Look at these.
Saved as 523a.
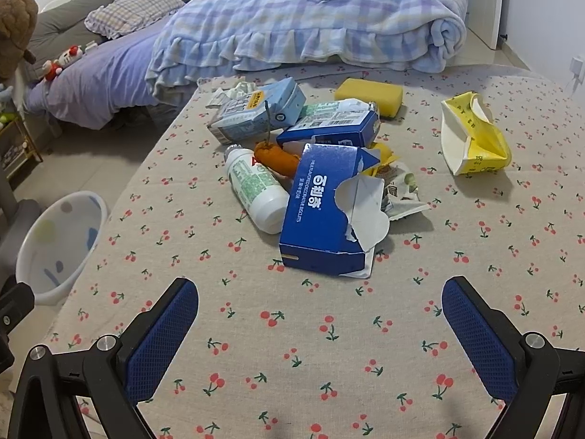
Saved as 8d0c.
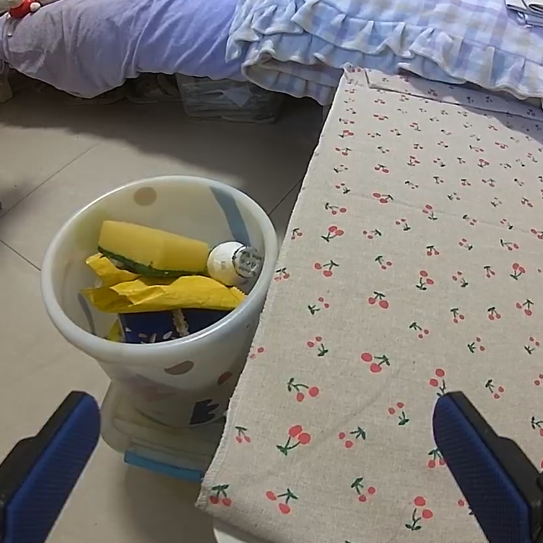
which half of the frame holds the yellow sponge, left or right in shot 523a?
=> right
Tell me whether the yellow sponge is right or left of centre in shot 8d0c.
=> left
